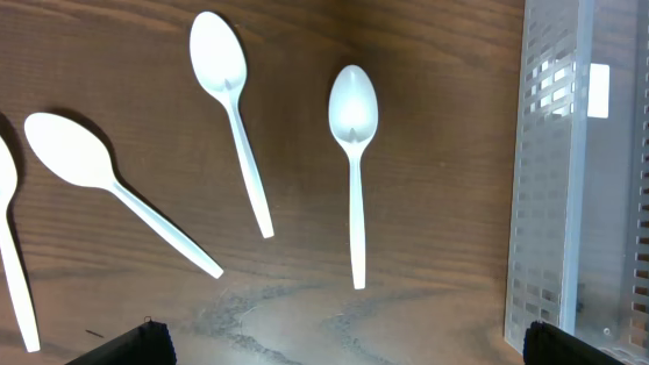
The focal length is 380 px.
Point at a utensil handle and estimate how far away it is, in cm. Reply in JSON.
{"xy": [171, 234], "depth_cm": 28.1}
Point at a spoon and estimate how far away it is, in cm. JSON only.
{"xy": [352, 106], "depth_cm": 28.5}
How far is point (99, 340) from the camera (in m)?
0.277
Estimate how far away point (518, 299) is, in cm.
29.1
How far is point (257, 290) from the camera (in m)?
0.289
